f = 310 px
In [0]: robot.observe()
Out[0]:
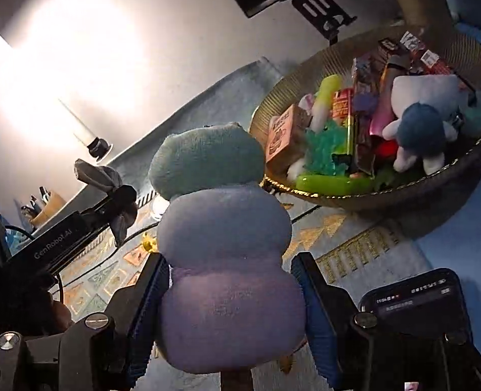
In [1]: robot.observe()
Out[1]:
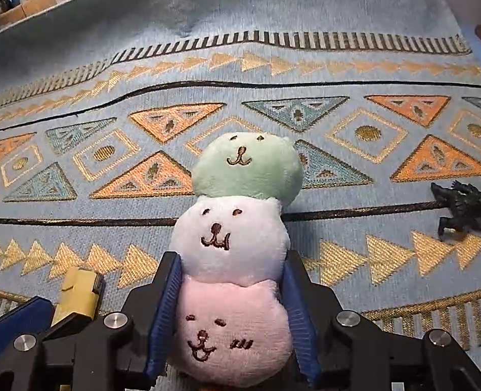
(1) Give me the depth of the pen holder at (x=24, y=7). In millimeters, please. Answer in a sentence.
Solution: In camera coordinates, the pen holder at (x=24, y=7) has a depth of 264 mm.
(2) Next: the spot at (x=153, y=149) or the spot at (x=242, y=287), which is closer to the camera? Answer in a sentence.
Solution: The nearer to the camera, of the spot at (x=153, y=149) and the spot at (x=242, y=287), is the spot at (x=242, y=287).
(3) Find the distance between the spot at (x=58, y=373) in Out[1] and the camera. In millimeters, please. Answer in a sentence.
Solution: Looking through the camera, the spot at (x=58, y=373) in Out[1] is about 63 mm away.
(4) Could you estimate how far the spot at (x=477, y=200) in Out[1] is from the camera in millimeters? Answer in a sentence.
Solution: The spot at (x=477, y=200) in Out[1] has a depth from the camera of 140 mm.
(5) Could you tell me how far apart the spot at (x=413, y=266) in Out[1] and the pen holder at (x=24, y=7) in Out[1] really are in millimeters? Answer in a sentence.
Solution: The distance of the spot at (x=413, y=266) in Out[1] from the pen holder at (x=24, y=7) in Out[1] is about 463 mm.
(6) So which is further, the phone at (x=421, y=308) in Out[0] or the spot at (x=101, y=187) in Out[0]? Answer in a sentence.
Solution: Of the two, the phone at (x=421, y=308) in Out[0] and the spot at (x=101, y=187) in Out[0], the farther is the spot at (x=101, y=187) in Out[0].
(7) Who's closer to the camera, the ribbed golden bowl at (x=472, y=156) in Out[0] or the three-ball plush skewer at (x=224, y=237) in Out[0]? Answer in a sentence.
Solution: Looking at the ribbed golden bowl at (x=472, y=156) in Out[0] and the three-ball plush skewer at (x=224, y=237) in Out[0], what sits nearer the lens is the three-ball plush skewer.
